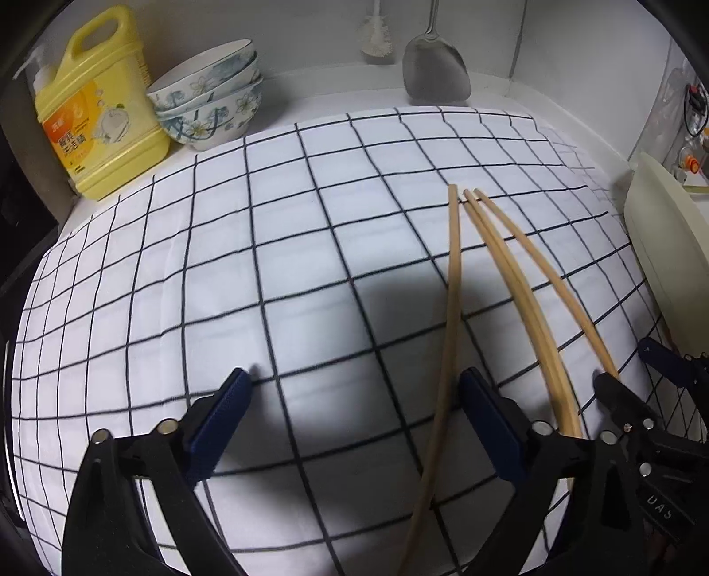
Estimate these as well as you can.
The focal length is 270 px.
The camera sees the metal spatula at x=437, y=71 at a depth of 223 millimetres.
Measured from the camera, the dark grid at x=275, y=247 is 152 millimetres away.
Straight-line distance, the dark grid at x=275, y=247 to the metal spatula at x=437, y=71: 282 millimetres.
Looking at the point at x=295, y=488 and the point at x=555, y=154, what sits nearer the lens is the point at x=295, y=488.
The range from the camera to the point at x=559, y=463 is 47 millimetres.
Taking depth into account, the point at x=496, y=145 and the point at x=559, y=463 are 268 millimetres apart.
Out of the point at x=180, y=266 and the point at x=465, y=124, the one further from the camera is the point at x=465, y=124.
